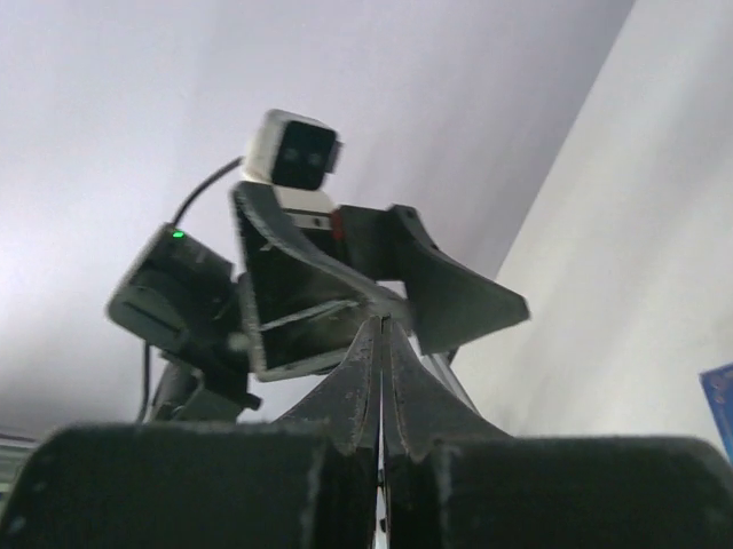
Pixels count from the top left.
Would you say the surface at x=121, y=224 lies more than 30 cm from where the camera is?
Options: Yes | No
Yes
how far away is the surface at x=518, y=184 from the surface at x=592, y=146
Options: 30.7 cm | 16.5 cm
16.5 cm
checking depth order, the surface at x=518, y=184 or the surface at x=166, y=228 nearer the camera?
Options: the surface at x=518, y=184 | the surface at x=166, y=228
the surface at x=166, y=228
